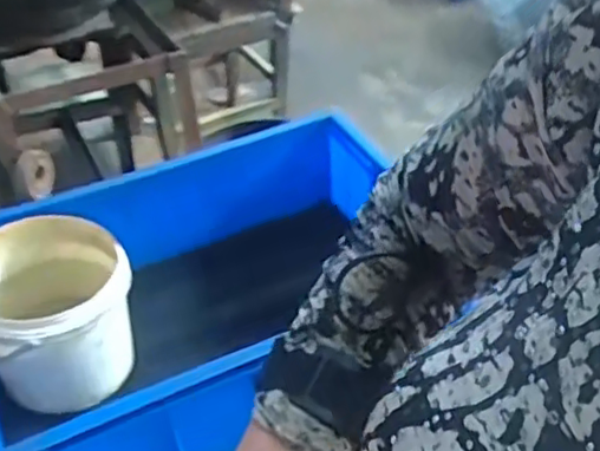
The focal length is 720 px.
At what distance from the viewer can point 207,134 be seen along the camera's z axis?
220.7cm

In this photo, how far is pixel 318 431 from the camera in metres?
0.355

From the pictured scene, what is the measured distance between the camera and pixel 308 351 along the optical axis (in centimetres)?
38.1

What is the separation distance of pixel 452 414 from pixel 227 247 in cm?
77.3

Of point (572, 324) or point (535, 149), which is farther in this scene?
point (535, 149)

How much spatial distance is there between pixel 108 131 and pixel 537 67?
2240 mm

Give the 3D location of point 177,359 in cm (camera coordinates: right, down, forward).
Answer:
(-14.7, 16.1, 87.4)

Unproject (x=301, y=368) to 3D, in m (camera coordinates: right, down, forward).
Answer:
(0.001, 0.075, 0.375)

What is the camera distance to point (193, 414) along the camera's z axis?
65.6 cm

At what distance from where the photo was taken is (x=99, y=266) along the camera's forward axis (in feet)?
2.748

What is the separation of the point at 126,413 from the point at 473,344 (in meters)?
0.440

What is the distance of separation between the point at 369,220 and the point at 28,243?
511mm

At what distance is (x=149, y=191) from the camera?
2.966ft

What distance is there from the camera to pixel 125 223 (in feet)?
3.033

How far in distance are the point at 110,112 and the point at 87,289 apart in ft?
4.896

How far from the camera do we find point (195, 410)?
652 mm

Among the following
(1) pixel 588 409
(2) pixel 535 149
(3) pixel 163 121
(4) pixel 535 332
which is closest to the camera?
(1) pixel 588 409

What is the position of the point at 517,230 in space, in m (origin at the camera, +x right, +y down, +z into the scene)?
(0.098, 0.002, 0.321)

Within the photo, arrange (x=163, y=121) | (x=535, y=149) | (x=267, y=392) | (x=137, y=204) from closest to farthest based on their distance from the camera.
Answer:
1. (x=535, y=149)
2. (x=267, y=392)
3. (x=137, y=204)
4. (x=163, y=121)

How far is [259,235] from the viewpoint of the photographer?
0.992 meters

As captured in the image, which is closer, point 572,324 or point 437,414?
point 572,324

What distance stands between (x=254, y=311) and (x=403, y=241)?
0.549 m

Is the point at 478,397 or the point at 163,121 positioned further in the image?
the point at 163,121
